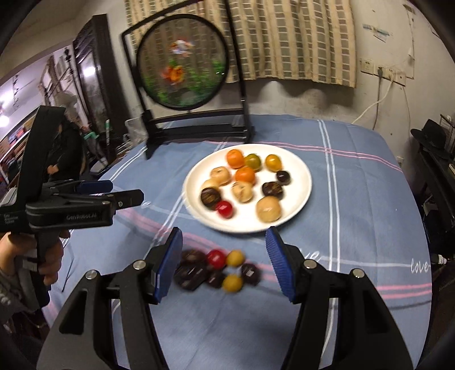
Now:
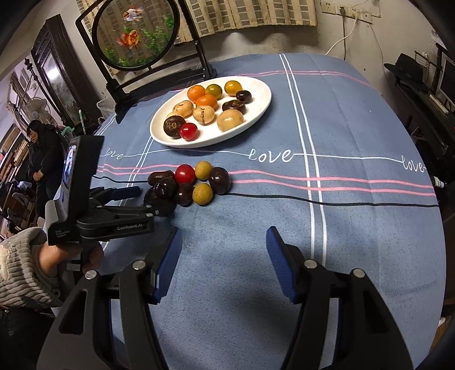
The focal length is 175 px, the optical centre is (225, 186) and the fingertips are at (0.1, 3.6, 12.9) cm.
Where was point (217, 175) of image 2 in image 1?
[249, 271]
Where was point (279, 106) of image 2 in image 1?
[315, 196]
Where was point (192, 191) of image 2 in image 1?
[223, 279]
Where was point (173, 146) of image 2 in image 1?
[207, 222]
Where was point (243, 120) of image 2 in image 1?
[281, 211]
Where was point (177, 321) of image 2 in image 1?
out of view
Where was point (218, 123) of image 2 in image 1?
[257, 210]
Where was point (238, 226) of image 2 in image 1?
[260, 316]
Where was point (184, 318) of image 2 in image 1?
out of view
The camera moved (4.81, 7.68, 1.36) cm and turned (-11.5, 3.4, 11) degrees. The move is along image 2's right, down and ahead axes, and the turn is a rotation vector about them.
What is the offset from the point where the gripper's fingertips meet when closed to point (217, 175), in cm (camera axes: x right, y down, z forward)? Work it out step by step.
Match in image 1: (249, 271)
Lens distortion: too large to triangulate
Depth: about 22.0 cm
Right of the camera = (x - centre x) * depth / focal length = (217 - 225) * 22.0 / 175 = -1.0 cm
Down from the camera = (y - centre y) * depth / focal length = (175 - 186) * 22.0 / 175 = -1.4 cm
From the fingertips = (right, down, depth) - fingertips = (-1.0, -1.4, 22.0) - (0.1, 3.6, 12.9) = (-1.1, -5.0, 9.1) cm
If I closed now, would that point be between the fingertips? no
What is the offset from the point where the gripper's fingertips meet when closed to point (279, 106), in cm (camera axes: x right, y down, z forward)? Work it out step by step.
Match in image 1: (315, 196)
Lens distortion: too large to triangulate
Depth: about 29.5 cm
Right of the camera: about 10.2 cm
Down from the camera: about -15.0 cm
From the fingertips = (right, down, depth) - fingertips = (10.2, -15.0, 29.5) - (0.1, 3.6, 12.9) = (10.1, -18.6, 16.6) cm
If I closed now, would that point be between the fingertips? no
